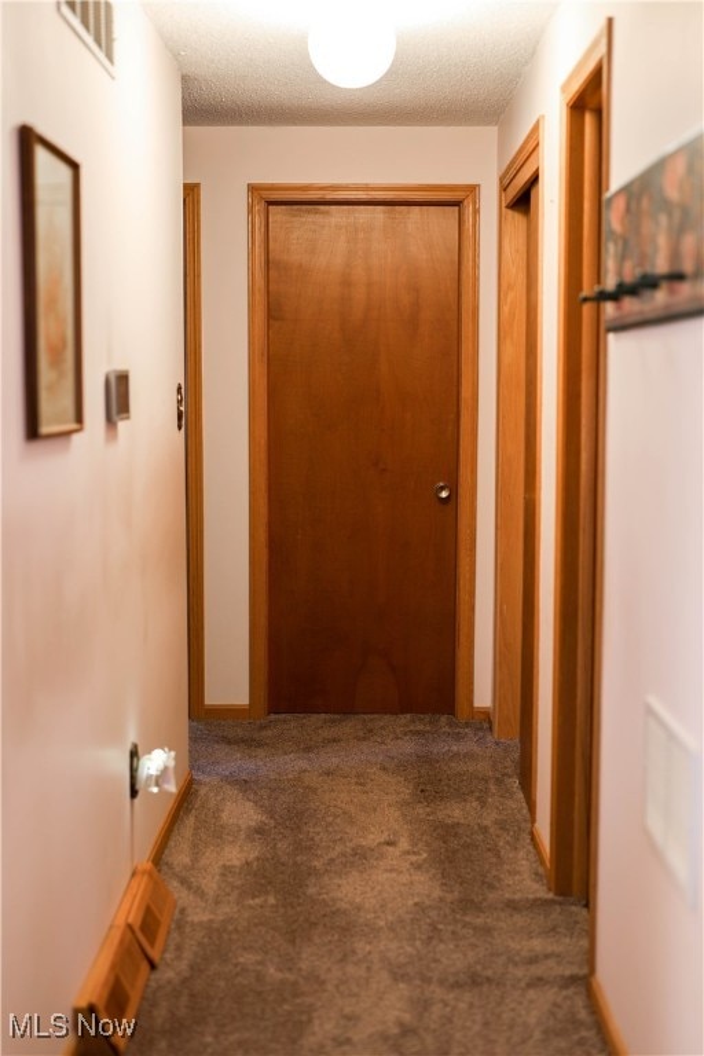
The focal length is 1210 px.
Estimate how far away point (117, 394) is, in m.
2.684
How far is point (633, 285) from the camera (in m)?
2.045
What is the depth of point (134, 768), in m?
2.945
